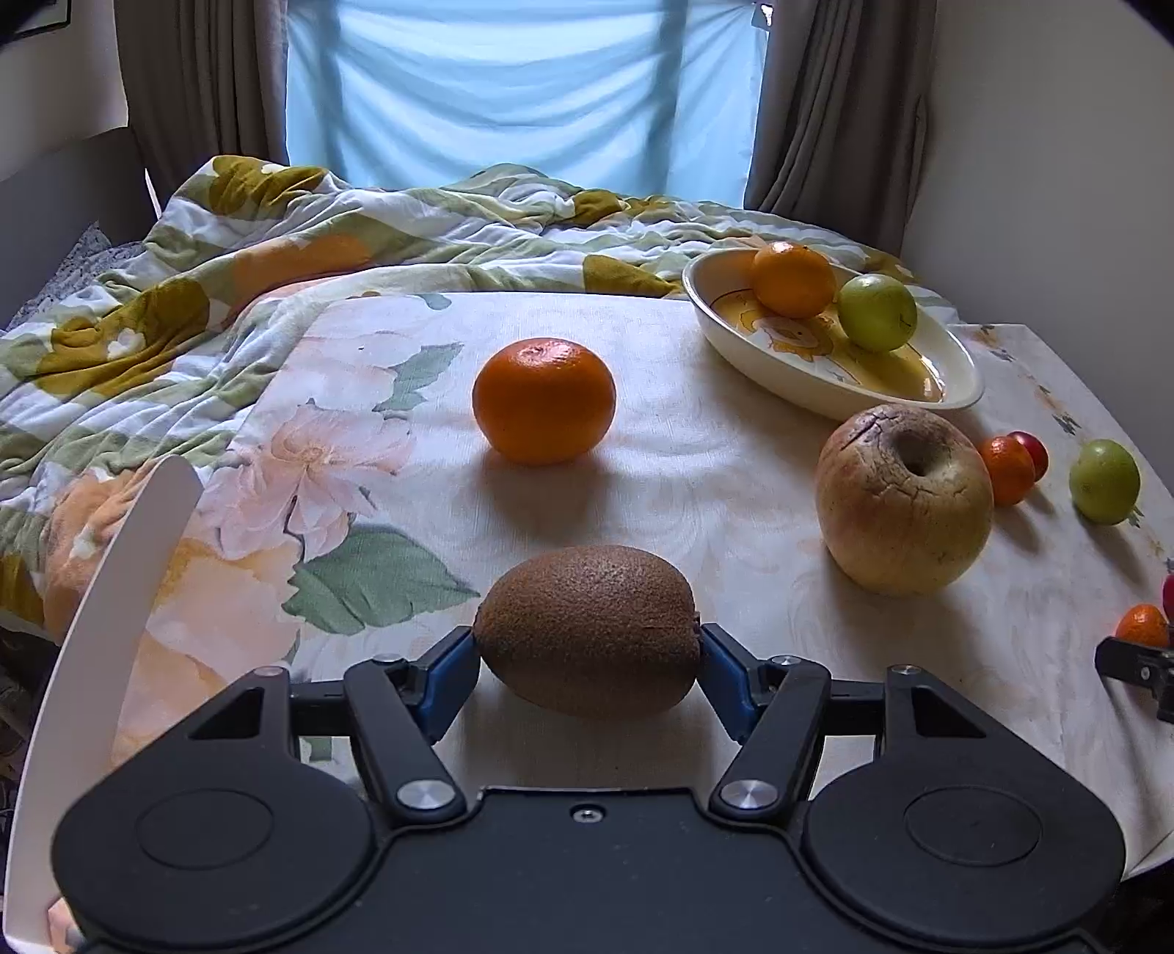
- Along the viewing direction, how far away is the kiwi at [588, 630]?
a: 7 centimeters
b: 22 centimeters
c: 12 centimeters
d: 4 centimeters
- c
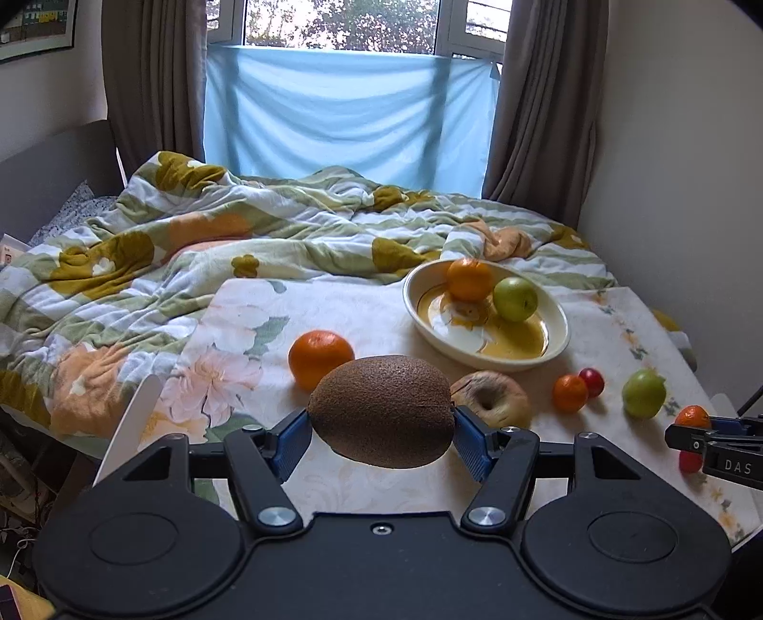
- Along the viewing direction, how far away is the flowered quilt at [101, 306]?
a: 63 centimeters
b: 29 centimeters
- a
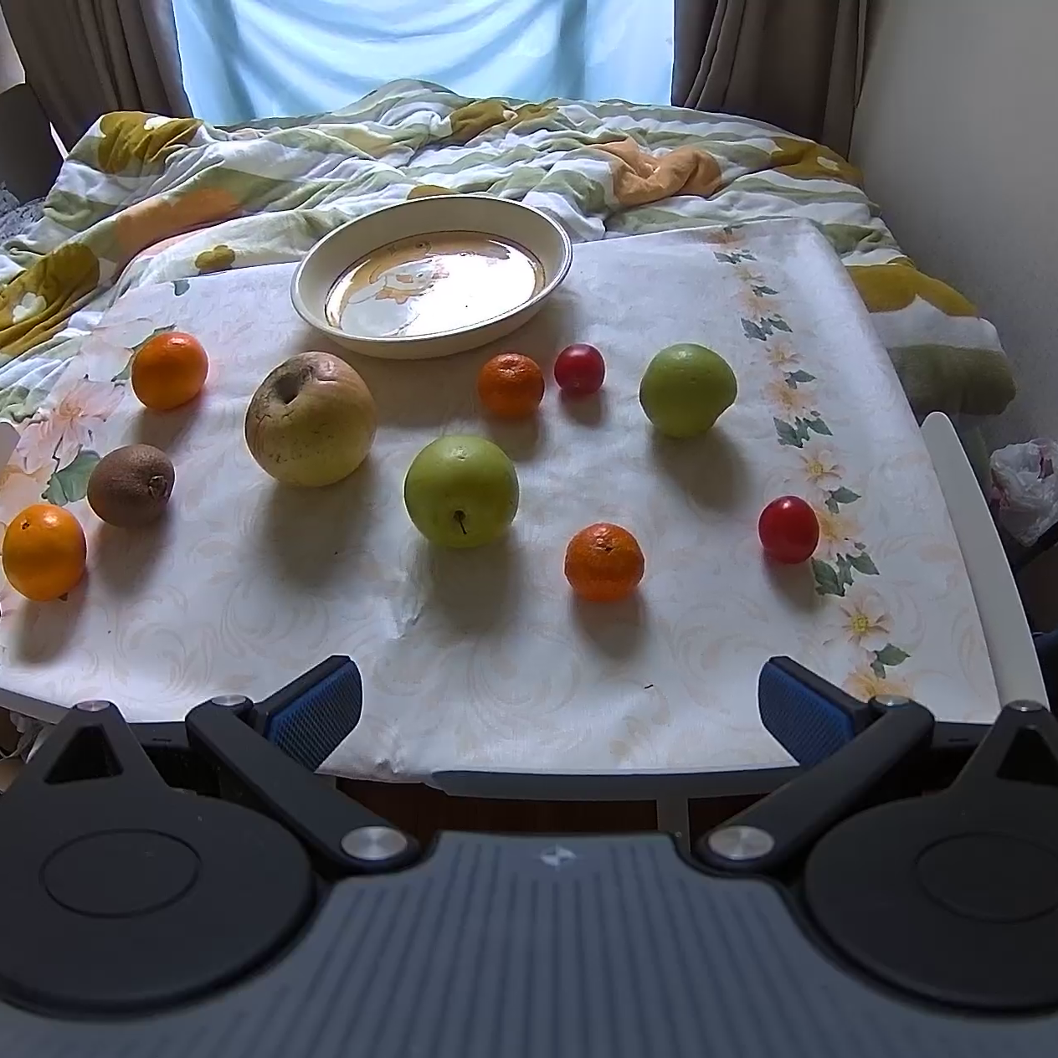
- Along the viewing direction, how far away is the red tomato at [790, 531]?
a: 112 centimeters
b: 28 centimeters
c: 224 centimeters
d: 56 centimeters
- b
